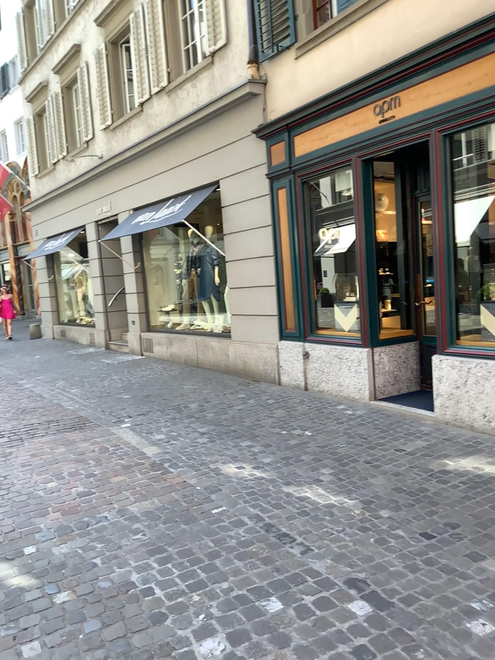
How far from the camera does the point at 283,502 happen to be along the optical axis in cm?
375

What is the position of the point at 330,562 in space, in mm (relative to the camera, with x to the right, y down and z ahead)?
(437, 1254, 2951)

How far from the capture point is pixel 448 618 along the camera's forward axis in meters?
2.45

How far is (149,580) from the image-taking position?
285cm

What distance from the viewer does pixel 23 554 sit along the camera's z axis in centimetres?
324

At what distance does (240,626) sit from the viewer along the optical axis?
8.06ft

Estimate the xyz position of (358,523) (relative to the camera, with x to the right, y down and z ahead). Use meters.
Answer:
(0.68, 1.20, 3.39)

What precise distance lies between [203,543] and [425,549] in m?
1.25

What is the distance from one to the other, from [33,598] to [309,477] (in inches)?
83.0

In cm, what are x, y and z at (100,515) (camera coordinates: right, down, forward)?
(-99, 125, 367)

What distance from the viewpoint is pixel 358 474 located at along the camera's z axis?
419cm

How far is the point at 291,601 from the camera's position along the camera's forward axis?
8.60 ft

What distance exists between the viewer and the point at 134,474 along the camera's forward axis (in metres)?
4.44

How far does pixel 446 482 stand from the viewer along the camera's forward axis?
3943mm
